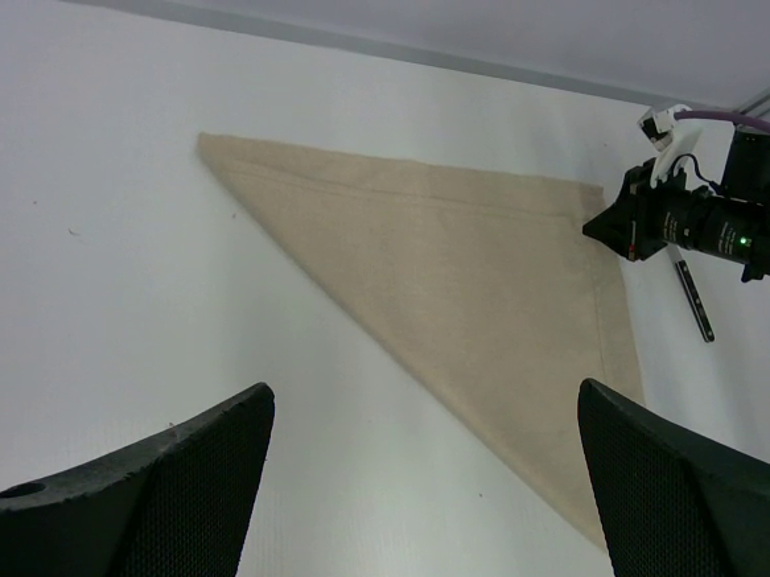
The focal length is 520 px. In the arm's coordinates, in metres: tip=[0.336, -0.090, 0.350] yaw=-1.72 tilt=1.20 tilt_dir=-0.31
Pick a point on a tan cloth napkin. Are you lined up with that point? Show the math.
Tan cloth napkin: at (466, 270)
Going straight down, the gripper lands at: (277, 445)
Offset right in the picture ~ 0.187 m
Offset up in the picture ~ 0.192 m
Picture right, in the arm's axes = (cos(yaw), sin(yaw)) = (cos(-1.72), sin(-1.72)) = (-0.149, -0.989)
Picture up, in the arm's axes = (-sin(yaw), cos(yaw)) = (0.989, -0.149)
Move = offset right * picture right + offset up * picture up = 0.187 * (-0.149, -0.989) + 0.192 * (0.989, -0.149) = (0.162, -0.214) m
Target = tip + move = (0.336, -0.090) + (0.162, -0.214) = (0.498, -0.304) m
Distance to move = sqrt(0.162**2 + (-0.214)**2) = 0.268 m
Lined up (within 0.02 m)? 0.268 >= 0.02, so no
